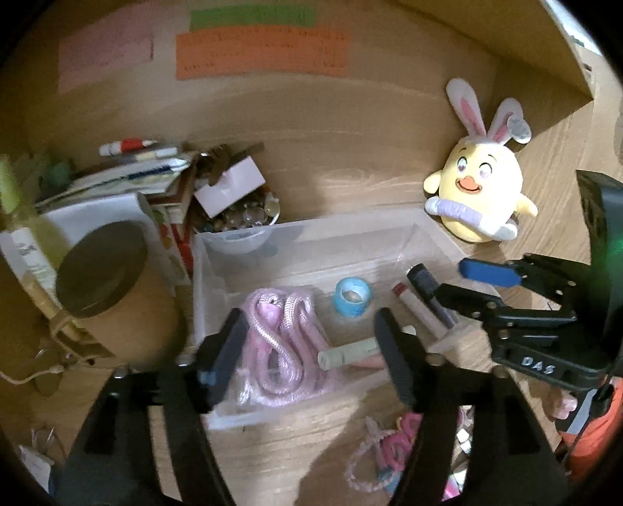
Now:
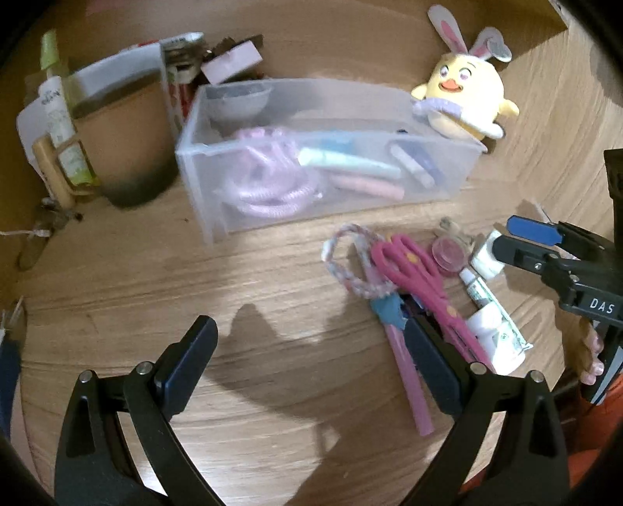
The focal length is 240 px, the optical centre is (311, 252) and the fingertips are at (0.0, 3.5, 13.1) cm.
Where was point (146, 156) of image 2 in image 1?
[154, 343]
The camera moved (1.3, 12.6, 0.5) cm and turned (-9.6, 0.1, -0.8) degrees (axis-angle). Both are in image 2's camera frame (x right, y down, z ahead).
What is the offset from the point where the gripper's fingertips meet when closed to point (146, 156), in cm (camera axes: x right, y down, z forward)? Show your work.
Match in image 1: (154, 343)
Lens distortion: too large to triangulate
Estimated depth ≈ 15.7 cm
Right of the camera ≈ -14.1 cm
Down from the camera ≈ -8.2 cm
Offset = (right, down, depth) - fingertips = (-14.1, -8.2, 15.7) - (0.0, 3.5, 13.1) = (-14.1, -11.7, 2.6) cm
Would the fingertips close on that exact spot? no
